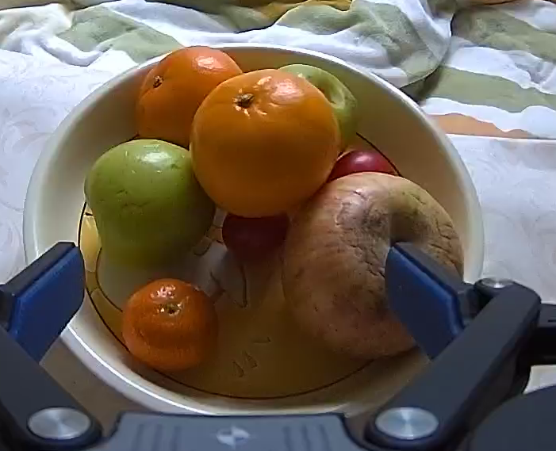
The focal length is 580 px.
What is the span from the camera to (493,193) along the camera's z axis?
304 mm

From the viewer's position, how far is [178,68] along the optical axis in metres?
0.255

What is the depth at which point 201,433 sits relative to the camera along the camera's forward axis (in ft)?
0.201

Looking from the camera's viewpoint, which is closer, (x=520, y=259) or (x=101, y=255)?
(x=101, y=255)

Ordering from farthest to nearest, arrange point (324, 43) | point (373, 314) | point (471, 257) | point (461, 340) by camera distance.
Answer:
1. point (324, 43)
2. point (471, 257)
3. point (373, 314)
4. point (461, 340)

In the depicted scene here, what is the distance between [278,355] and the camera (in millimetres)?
239

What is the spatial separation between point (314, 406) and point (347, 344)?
27 mm

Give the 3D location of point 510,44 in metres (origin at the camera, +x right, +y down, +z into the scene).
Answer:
(0.294, -0.213, 0.673)

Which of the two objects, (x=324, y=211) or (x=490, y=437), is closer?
(x=490, y=437)

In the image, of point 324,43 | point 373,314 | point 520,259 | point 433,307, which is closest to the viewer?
point 433,307

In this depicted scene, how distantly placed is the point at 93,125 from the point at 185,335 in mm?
116

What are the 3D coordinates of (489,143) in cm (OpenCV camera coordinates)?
(12.8, -4.6, 34.0)

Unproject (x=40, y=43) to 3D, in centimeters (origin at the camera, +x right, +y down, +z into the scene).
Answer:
(-25.8, -19.2, 58.3)

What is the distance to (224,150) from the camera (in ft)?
0.686

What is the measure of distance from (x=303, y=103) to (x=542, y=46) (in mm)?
595

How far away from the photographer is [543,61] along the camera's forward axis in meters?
0.659

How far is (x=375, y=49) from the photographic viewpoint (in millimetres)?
527

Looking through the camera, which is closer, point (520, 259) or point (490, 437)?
point (490, 437)

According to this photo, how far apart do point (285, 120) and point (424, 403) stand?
0.149 m

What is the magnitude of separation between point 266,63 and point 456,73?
1.308 feet

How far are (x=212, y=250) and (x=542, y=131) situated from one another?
40.1cm

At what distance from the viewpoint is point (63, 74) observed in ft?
1.073

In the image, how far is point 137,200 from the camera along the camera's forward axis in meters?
0.221
